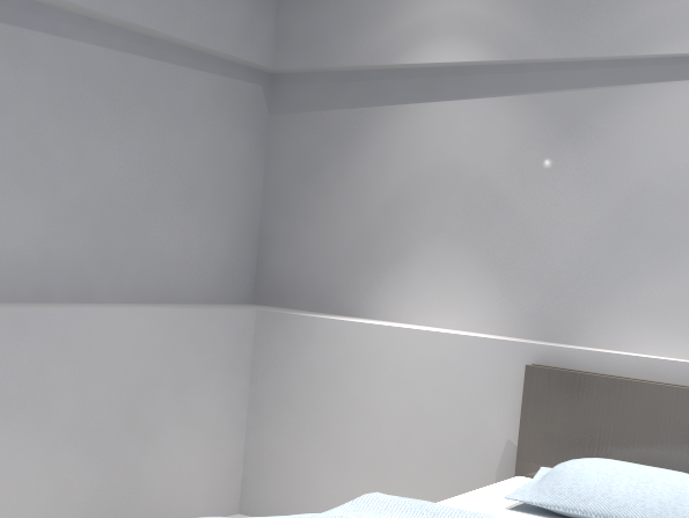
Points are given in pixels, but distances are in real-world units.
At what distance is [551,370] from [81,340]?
173 cm

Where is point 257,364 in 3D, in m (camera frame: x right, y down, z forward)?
(-0.38, 0.46, 4.50)

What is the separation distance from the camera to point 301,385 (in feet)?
14.5

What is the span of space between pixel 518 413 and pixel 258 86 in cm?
191

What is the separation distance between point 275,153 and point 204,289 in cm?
75

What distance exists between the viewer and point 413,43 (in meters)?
4.36

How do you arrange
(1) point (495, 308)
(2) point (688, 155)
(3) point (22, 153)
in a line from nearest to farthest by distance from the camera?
(3) point (22, 153), (2) point (688, 155), (1) point (495, 308)

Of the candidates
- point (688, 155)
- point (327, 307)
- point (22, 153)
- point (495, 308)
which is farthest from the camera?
point (327, 307)

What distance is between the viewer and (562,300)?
4080 millimetres

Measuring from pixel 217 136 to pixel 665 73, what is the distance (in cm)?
187

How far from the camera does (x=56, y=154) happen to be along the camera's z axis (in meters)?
3.76

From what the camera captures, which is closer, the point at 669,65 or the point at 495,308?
the point at 669,65

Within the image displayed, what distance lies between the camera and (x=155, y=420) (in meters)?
4.05

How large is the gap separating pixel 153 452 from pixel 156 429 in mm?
92

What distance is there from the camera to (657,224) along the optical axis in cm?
390

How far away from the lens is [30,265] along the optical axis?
12.1 ft

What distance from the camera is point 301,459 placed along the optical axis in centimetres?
439

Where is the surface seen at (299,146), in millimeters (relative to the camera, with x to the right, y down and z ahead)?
(-211, -523, 4764)

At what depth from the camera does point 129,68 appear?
405 cm

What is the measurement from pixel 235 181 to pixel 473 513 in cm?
228

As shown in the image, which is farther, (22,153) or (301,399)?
(301,399)

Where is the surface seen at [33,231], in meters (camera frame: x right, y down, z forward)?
(-1.14, -0.10, 3.69)

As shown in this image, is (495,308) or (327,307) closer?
(495,308)
